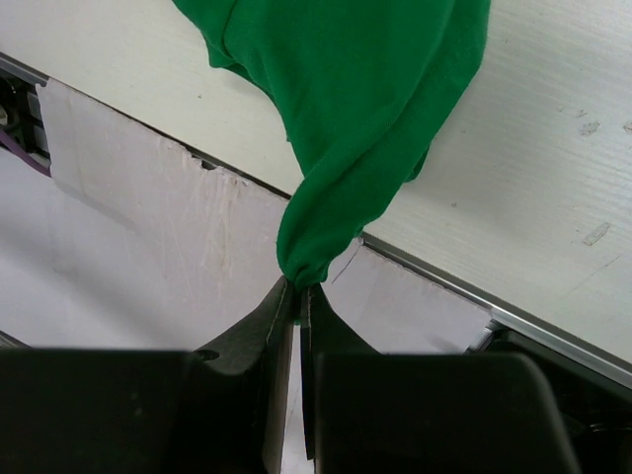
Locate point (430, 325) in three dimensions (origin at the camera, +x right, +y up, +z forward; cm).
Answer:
(7.3, -5.3, 24.9)

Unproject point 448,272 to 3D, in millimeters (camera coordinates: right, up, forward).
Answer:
(78, -17, 228)

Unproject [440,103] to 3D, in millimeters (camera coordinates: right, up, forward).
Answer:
(55, 62, 170)

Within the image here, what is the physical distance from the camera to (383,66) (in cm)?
16.0

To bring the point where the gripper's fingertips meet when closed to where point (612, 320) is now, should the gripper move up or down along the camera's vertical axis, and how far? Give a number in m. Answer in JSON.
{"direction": "down", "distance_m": 0.024}

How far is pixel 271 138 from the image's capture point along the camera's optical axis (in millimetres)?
237

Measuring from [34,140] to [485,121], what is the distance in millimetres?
379

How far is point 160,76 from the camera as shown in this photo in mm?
251

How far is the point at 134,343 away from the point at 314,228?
41.2 cm

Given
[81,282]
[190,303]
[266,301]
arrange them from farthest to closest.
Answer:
[81,282], [190,303], [266,301]

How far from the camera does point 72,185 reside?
1.151 ft

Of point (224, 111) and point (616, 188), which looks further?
point (224, 111)

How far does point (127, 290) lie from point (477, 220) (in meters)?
0.365

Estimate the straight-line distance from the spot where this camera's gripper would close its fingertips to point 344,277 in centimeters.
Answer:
11.5

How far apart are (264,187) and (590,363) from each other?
0.729ft

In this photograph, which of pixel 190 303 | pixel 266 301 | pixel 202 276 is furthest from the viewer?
pixel 190 303

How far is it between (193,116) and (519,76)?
0.630ft

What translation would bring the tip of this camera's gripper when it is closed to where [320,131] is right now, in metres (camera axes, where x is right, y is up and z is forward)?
(0.008, 0.066, 0.024)

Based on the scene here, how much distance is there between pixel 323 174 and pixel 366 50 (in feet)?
0.194

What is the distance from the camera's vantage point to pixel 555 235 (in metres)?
0.193

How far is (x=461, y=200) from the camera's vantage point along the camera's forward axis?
206 millimetres

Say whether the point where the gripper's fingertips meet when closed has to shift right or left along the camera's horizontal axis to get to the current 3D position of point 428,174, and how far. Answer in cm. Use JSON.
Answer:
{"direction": "right", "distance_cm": 6.6}

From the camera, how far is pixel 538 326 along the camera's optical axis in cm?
22.0

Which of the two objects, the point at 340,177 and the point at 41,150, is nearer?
the point at 340,177

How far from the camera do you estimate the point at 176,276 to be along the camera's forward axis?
1.160 feet

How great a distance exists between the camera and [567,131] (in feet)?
0.559

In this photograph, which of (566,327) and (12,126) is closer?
(566,327)
